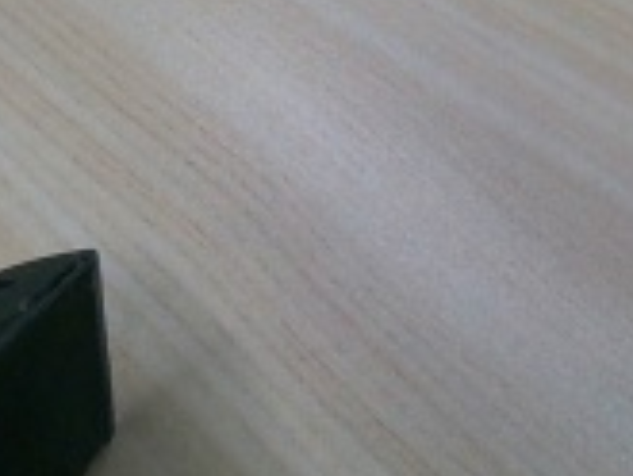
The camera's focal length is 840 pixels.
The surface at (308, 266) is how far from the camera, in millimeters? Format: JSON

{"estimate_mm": 108}

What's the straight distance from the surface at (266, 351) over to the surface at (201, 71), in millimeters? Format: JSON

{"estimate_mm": 45}

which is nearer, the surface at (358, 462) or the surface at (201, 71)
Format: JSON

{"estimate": "surface at (358, 462)"}

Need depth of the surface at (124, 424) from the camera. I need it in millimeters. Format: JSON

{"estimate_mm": 102}

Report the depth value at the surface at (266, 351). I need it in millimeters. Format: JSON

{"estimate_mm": 104}

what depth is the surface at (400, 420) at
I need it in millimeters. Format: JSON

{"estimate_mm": 98}

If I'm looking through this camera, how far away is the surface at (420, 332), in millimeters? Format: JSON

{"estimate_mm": 103}

